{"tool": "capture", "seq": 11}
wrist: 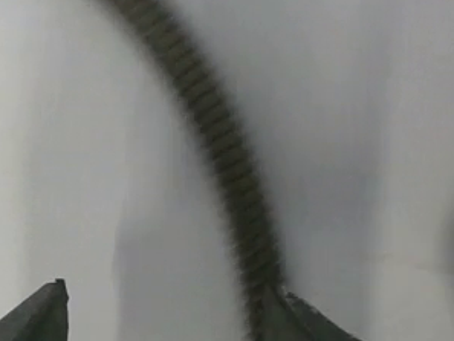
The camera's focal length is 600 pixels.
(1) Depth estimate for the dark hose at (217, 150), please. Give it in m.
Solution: 0.178
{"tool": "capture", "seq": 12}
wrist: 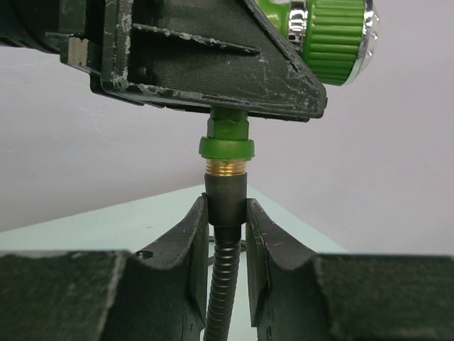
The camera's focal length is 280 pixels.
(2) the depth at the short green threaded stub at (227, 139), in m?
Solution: 0.130
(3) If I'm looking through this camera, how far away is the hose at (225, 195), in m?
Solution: 0.135
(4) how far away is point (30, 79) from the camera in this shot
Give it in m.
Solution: 0.464
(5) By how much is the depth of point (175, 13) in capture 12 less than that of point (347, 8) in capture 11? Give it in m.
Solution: 0.064
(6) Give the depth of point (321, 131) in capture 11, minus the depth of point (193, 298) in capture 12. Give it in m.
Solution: 0.089
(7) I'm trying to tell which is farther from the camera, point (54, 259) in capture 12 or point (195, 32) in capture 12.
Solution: point (195, 32) in capture 12
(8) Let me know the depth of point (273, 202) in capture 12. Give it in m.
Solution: 0.814
